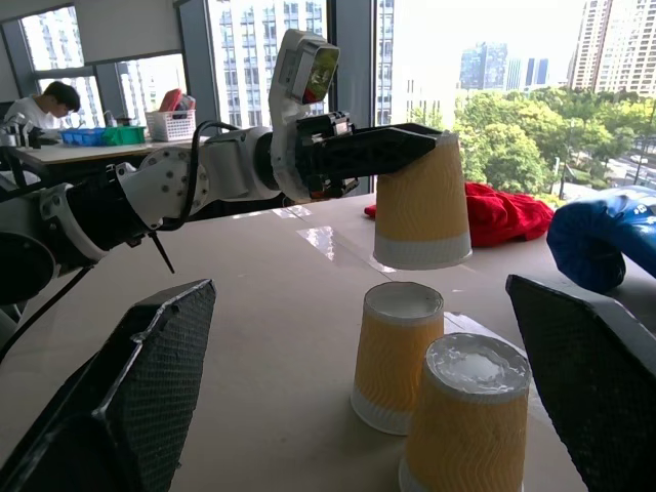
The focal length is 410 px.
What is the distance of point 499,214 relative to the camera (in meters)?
0.579

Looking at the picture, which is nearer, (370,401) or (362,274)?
(370,401)

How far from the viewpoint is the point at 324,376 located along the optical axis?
0.327 meters

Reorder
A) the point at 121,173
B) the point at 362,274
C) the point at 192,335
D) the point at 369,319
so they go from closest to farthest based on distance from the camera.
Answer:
the point at 192,335 → the point at 369,319 → the point at 121,173 → the point at 362,274

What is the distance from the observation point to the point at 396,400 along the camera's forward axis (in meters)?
0.263

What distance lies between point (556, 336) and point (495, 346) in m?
0.154

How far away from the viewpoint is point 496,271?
1.653 feet

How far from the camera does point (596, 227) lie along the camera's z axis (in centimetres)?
40.2

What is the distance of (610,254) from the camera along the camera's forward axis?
42.4 cm

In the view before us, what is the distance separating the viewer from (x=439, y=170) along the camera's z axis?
0.265 m

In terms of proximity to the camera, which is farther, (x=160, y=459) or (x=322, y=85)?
(x=322, y=85)

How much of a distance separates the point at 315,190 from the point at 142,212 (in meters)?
0.136

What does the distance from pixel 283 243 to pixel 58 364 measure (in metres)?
0.340

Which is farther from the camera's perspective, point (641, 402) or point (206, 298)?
point (206, 298)

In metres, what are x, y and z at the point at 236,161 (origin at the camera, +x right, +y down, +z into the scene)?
(-0.069, -0.070, 0.325)

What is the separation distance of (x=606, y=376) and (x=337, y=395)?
0.258 metres

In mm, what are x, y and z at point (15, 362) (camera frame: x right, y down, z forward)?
(-267, 99, 351)

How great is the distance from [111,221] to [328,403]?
21.5 centimetres

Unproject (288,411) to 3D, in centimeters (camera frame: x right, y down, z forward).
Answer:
(-2.4, 11.8, 29.2)

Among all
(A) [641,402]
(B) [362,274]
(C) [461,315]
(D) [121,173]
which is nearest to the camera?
(A) [641,402]

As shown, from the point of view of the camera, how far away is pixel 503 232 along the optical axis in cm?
58.0

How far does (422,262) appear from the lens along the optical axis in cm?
28.1

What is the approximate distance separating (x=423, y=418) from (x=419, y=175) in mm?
148
